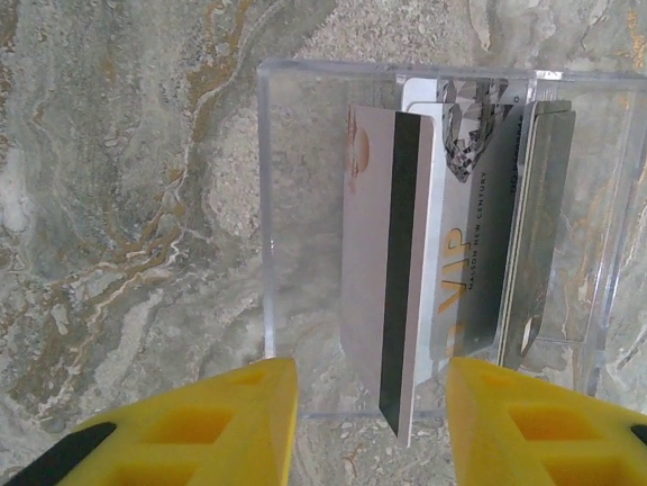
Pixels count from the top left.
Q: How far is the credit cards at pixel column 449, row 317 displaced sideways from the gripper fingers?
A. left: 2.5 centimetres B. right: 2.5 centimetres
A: B.
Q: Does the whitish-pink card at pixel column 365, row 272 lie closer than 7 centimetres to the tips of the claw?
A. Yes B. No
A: A.
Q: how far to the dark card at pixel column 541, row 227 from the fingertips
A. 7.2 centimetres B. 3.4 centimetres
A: A.
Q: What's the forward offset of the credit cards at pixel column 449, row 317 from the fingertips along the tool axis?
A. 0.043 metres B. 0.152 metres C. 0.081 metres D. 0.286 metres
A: A.
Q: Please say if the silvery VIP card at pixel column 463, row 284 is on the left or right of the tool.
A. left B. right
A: B.
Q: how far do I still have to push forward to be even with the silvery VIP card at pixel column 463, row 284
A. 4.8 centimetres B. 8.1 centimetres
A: A.
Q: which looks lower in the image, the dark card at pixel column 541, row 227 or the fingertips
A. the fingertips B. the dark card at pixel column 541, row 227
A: A.
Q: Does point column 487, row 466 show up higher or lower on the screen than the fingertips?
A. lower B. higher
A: A.
